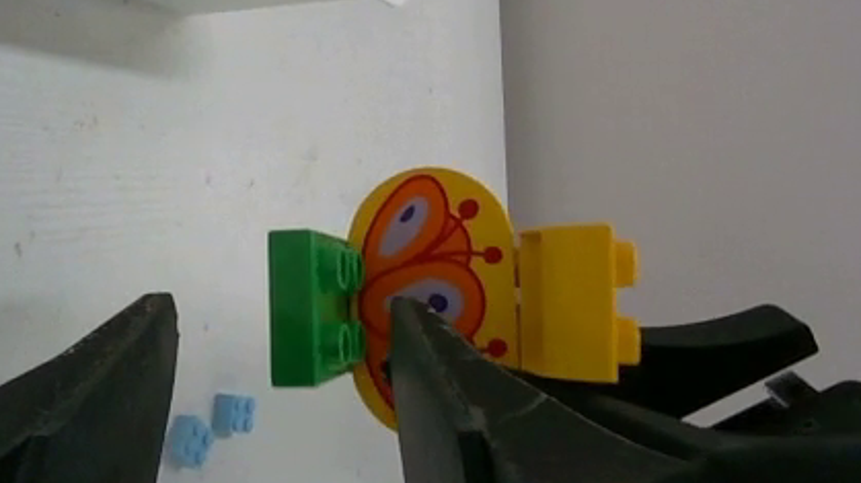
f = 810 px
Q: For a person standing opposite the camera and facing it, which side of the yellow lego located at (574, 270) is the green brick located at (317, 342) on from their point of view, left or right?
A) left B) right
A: B
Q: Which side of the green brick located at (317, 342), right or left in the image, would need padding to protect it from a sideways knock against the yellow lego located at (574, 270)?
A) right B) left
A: A
